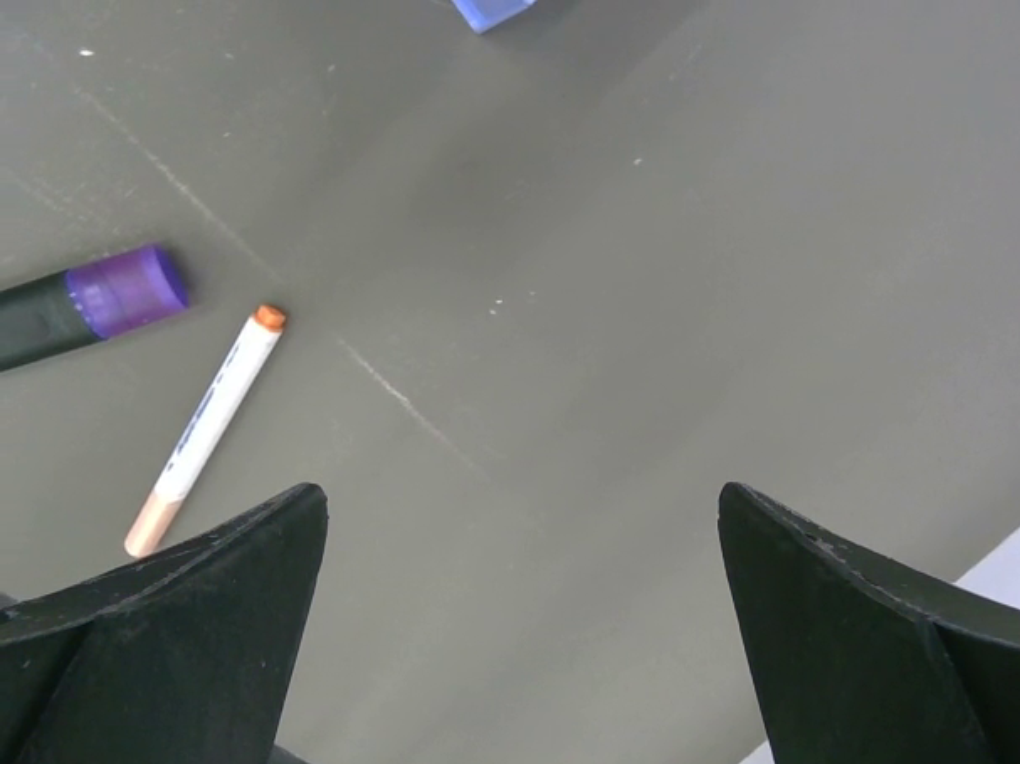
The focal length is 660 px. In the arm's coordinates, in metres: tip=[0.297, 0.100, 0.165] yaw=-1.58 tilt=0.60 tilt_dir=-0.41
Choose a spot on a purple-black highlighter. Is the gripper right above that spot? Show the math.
Purple-black highlighter: pixel (73, 309)
Spot straight below the gripper: (434, 345)
Gap right in the picture ~ -0.130 m
Gap up in the picture ~ 0.023 m
Picture right, in the arm's axes = (cos(yaw), sin(yaw)) = (cos(-1.58), sin(-1.58)) = (-0.009, -1.000)
Picture up, in the arm's axes = (-sin(yaw), cos(yaw)) = (1.000, -0.009)
Move = gap right * picture right + gap up * picture up = -0.130 * (-0.009, -1.000) + 0.023 * (1.000, -0.009) = (0.024, 0.130) m
Target = tip + move = (0.297, 0.100) + (0.024, 0.130) = (0.321, 0.230) m
Distance to move = sqrt(0.024**2 + 0.130**2) = 0.132 m
Lined up (within 0.02 m)? 0.132 >= 0.02, so no
